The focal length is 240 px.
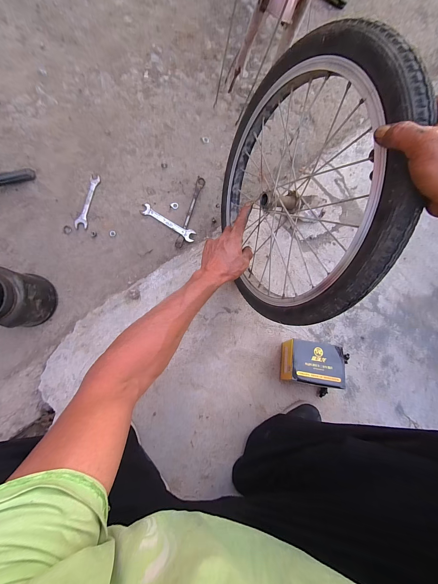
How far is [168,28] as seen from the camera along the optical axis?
0.749 metres

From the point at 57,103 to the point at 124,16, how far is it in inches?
13.88

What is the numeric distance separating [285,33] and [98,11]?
1.916 feet

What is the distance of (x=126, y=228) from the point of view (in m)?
0.693

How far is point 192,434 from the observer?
0.582 m

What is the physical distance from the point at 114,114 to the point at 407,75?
0.747m

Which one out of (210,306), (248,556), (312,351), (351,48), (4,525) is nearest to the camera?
(4,525)

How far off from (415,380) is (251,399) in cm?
46.4

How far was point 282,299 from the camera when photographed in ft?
1.551

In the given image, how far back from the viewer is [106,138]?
69.8 centimetres

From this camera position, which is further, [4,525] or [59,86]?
[59,86]

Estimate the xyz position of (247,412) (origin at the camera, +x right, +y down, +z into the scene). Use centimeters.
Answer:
(7.4, 30.6, 60.2)

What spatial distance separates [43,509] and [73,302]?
1.857 feet

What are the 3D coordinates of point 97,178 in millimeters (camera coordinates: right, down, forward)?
(-352, -330, 684)

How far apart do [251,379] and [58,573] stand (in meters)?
0.509

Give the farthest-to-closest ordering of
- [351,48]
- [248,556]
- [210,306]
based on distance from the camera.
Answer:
[210,306], [351,48], [248,556]

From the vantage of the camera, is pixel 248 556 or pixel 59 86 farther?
pixel 59 86

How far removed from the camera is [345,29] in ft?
1.009

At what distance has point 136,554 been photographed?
7.92 inches

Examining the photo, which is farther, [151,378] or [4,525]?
[151,378]

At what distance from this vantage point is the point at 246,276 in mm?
596

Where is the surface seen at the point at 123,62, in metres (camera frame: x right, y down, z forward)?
(-0.291, -0.700, 0.720)

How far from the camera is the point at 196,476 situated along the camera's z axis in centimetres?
56.6
